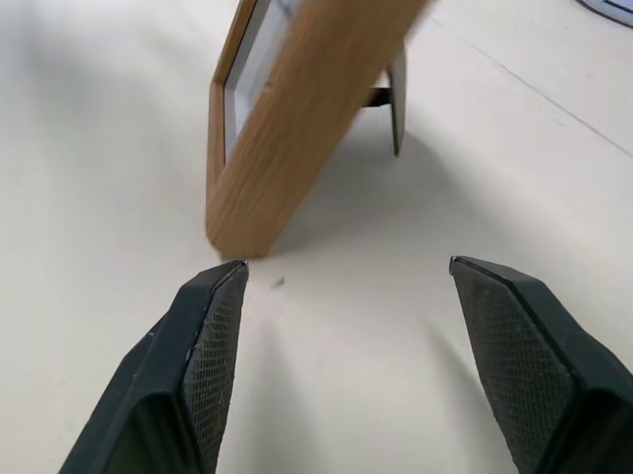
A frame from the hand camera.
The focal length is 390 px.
Of the two, the spot at x=421, y=364 and the spot at x=500, y=308, the farther is the spot at x=421, y=364.
Of the two, the spot at x=342, y=434 and the spot at x=202, y=428, the farther is the spot at x=342, y=434.
Of the two, the spot at x=305, y=54 and the spot at x=209, y=346, the farther is the spot at x=305, y=54.
The spot at x=196, y=297 appears at a camera distance of 7.3 cm.
